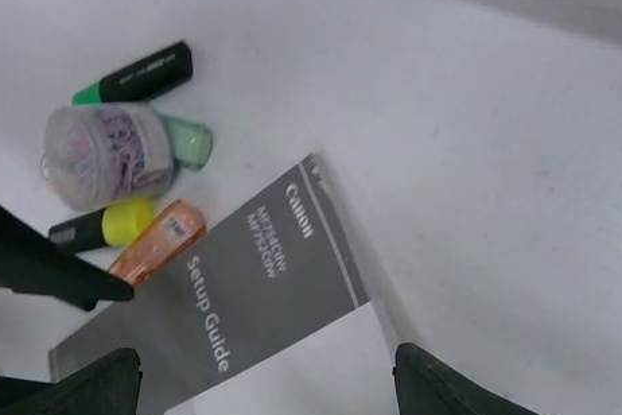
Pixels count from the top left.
Projected onto the approach axis, the distance from the fingertips to the green highlighter @ (135, 73) comes to 0.248 m.
Relative to the end effector, the yellow highlighter @ (115, 221) falls on the left.
The left/right gap between the gripper fingers and the green highlighter @ (135, 73) measures 0.091 m left.
Along where the gripper points, the separation between its tips and the yellow highlighter @ (115, 221) is 0.177 m.
